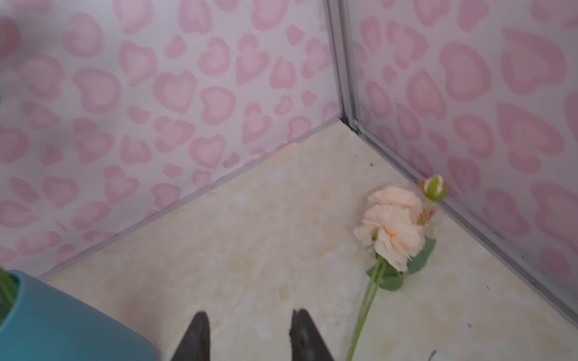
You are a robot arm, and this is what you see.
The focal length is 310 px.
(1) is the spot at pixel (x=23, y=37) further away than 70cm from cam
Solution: no
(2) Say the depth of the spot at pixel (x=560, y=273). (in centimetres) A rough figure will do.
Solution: 42cm
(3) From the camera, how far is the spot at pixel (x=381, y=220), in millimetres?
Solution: 390mm
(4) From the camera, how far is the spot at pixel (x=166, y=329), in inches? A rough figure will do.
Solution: 17in
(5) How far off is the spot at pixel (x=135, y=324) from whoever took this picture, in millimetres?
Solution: 443mm
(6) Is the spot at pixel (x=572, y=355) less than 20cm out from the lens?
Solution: no
